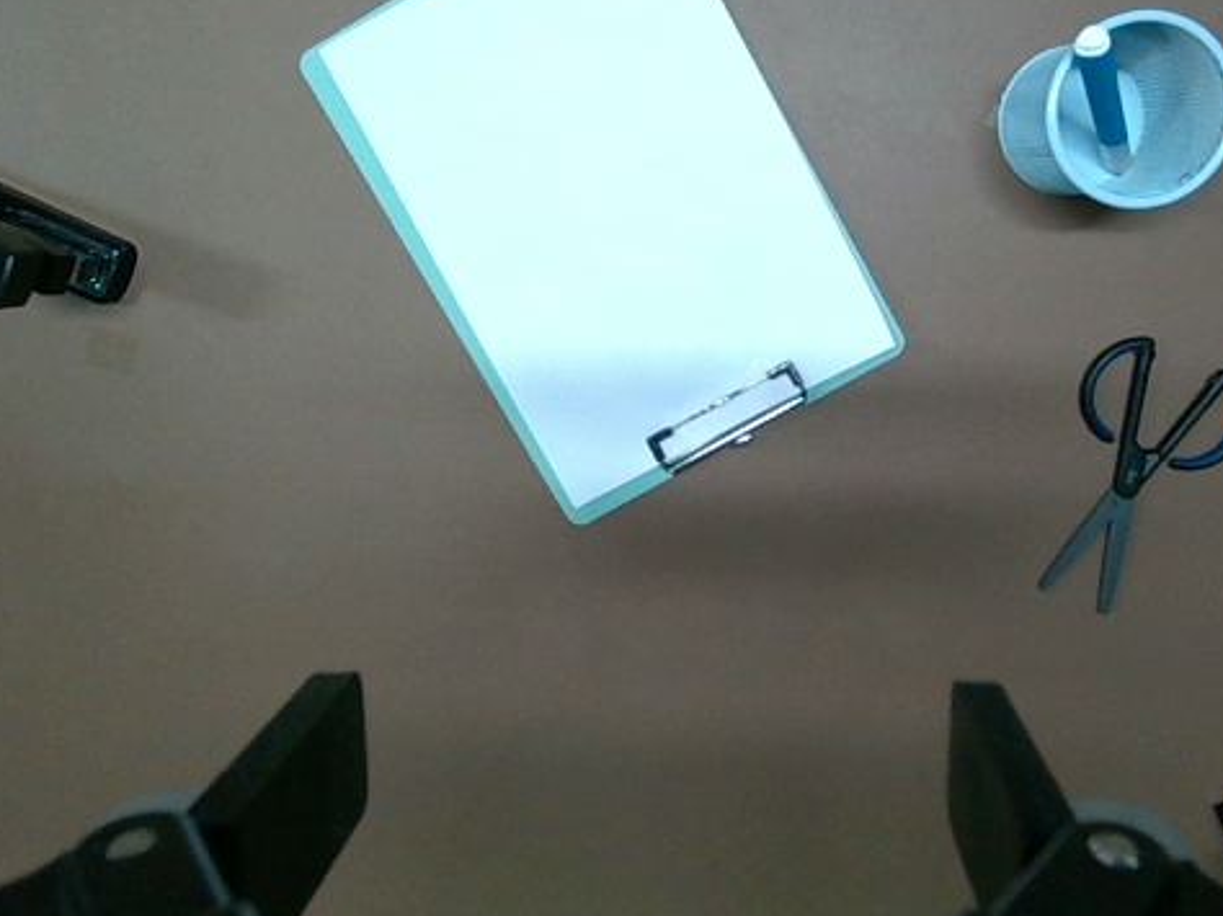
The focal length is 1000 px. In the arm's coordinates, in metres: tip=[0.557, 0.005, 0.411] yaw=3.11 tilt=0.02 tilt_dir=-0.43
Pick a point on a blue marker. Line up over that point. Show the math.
Blue marker: pixel (1095, 60)
Where the gripper would land: (720, 370)
Offset right in the image ≈ 0.171 m
Offset up in the image ≈ 0.151 m
Image right, in the arm's axes = (cos(yaw), sin(yaw)) = (cos(3.11), sin(3.11)) = (-1.000, 0.032)
Image up, in the arm's axes = (-sin(yaw), cos(yaw)) = (-0.032, -1.000)
Move = offset right · image right + offset up · image up = 0.171 · (-1.000, 0.032) + 0.151 · (-0.032, -1.000) = (-0.176, -0.146) m
Target = tip + move = (0.557, 0.005) + (-0.176, -0.146) = (0.381, -0.141) m
Length of the move = √((-0.176)² + (-0.146)²) = 0.229 m
Lined up already (within 0.02 m)? 0.229 ≥ 0.02, so no
